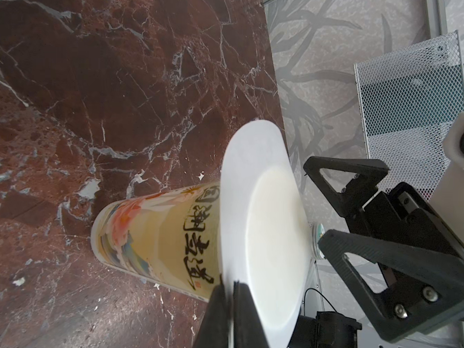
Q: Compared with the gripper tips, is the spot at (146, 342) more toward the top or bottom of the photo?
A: bottom
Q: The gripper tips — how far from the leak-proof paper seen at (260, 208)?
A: 4.2 cm
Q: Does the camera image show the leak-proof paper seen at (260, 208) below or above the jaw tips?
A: above
